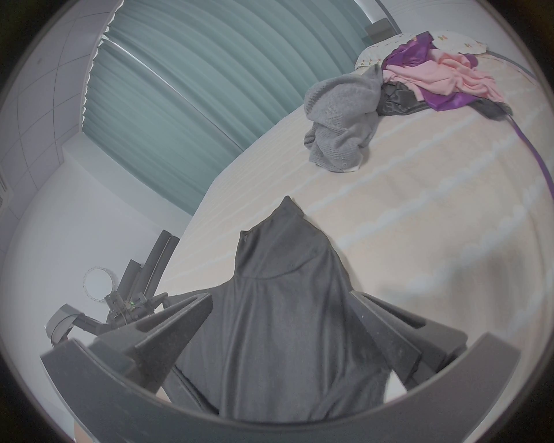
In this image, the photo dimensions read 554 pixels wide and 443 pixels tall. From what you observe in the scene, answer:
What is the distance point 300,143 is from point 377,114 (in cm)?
23.4

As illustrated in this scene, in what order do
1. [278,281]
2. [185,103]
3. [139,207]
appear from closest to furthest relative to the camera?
1. [278,281]
2. [185,103]
3. [139,207]

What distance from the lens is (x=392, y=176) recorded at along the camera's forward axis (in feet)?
0.543

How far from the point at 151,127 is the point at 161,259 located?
1.717 metres

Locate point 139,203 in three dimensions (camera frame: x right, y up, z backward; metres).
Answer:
(-2.081, 0.277, -1.753)

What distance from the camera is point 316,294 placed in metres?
0.148

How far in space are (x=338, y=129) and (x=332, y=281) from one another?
21.3 cm

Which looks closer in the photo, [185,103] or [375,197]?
[375,197]

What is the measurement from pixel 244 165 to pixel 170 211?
206.9 centimetres

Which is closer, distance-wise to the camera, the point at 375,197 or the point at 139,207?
the point at 375,197

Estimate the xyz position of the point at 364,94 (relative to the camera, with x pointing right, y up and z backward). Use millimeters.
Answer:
(164, 237, -202)

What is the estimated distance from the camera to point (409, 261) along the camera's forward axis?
10.9 cm

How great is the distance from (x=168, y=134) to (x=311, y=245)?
191.3cm

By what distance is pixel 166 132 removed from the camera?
125.2cm

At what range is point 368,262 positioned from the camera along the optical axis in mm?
137

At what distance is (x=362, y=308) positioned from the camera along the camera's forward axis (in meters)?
0.071

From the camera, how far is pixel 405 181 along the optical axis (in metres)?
0.149

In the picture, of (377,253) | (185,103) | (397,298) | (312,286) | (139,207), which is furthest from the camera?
(139,207)

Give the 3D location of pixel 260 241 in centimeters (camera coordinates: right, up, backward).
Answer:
(-3.0, -3.7, -26.8)

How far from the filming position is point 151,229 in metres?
1.878

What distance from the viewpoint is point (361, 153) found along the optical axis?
231mm

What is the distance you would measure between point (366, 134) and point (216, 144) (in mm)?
1534

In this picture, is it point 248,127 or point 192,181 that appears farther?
point 192,181
